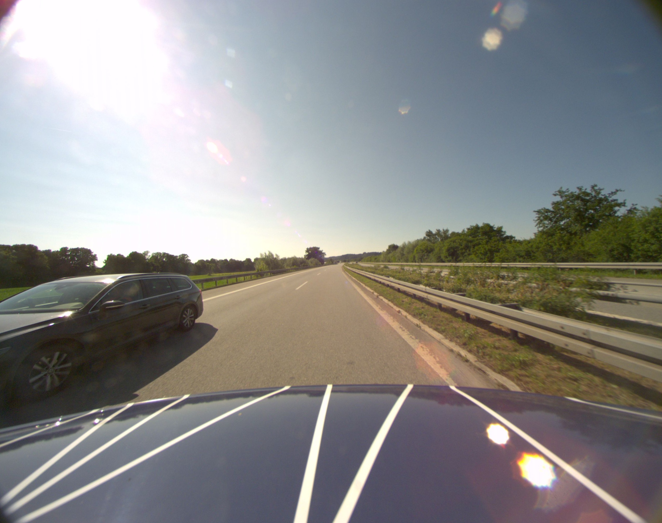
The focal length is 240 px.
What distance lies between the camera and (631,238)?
51.7ft

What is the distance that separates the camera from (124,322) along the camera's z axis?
392 cm

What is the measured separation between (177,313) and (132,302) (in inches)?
34.3

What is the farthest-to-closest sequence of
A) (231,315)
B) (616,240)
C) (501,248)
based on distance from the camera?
(501,248) > (616,240) > (231,315)

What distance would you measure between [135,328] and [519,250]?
29.8 metres

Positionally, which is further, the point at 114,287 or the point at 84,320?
the point at 114,287

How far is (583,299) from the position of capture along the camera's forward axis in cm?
389

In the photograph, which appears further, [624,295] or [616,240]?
[616,240]

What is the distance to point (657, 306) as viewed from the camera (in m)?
3.24

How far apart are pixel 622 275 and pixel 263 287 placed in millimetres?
21166

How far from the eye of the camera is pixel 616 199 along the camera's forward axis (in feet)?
96.0

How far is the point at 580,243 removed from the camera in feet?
65.9

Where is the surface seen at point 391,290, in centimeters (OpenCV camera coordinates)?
(296, 145, 1160)

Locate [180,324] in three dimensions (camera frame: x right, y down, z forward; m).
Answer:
(-3.39, 1.42, 5.34)

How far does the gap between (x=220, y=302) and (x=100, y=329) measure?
297 inches

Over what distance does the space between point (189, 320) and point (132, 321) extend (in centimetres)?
185

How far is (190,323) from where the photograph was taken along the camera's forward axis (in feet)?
19.0

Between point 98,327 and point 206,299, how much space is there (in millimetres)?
9115

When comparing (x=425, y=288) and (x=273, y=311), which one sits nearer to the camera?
(x=425, y=288)

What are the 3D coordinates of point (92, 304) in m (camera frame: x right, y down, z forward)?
(-4.59, 0.82, 4.55)

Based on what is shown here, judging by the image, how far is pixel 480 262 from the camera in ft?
98.4

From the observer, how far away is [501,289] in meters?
5.44

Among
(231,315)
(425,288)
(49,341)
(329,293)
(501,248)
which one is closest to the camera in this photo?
(49,341)
